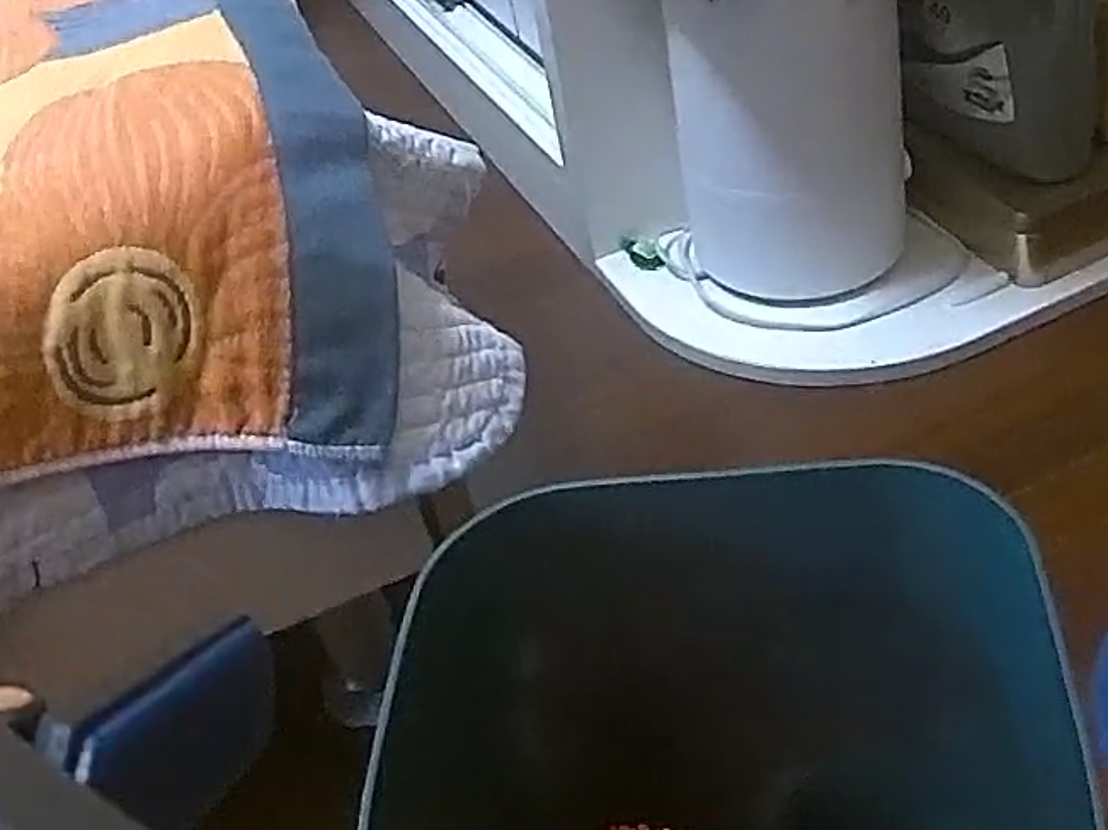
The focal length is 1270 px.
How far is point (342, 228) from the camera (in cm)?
54.7
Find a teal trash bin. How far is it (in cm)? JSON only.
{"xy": [822, 650], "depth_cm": 54.5}
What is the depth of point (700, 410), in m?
0.93
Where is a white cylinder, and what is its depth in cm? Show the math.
Pixel: (785, 75)
Edges: (675, 131), (901, 108)
Size in pixels = sqrt((901 - 675)^2 + (131 - 108)^2) = 227 px
Actual size ≈ 16.9 cm
Distance = focal length * actual size / size in pixels = 1270 * 16.9 / 227 = 94.6 cm
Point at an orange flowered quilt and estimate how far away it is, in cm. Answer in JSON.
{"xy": [11, 182], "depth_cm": 50.7}
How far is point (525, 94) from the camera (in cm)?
119.9
